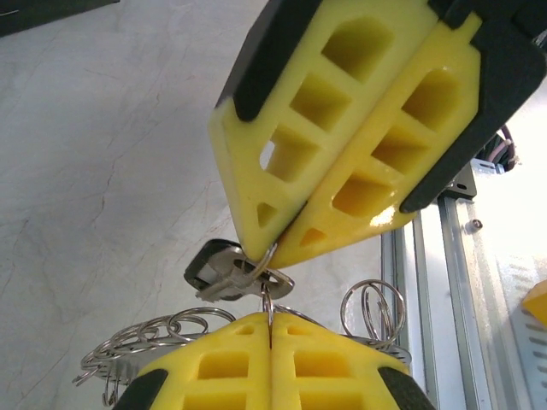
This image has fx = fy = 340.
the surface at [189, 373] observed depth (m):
0.064
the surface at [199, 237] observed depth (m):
0.268
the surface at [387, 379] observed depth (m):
0.060
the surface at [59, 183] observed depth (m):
0.273
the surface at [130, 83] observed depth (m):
0.357
